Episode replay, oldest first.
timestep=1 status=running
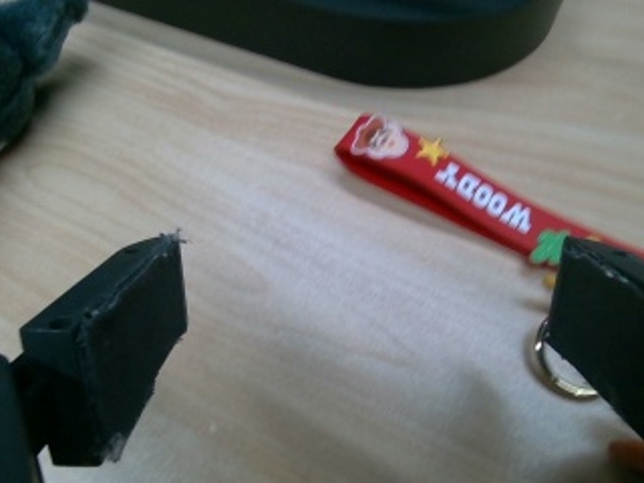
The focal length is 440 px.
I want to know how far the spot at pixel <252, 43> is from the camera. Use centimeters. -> 18.8 cm, roughly.
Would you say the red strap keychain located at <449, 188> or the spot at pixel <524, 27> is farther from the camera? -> I think the spot at pixel <524, 27>.
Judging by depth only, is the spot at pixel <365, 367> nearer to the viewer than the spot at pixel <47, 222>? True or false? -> true
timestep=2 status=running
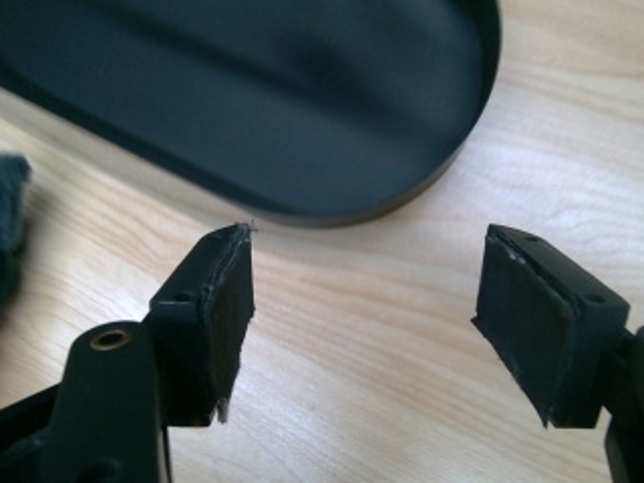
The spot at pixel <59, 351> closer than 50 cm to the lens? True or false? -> true
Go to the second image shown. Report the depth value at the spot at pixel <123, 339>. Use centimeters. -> 6.8 cm, roughly.
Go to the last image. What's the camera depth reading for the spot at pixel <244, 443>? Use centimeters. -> 19.2 cm or so.
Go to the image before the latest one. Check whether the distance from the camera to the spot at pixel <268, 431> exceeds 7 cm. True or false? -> true
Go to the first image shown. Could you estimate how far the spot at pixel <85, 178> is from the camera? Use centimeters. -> Depth: 15.8 cm.
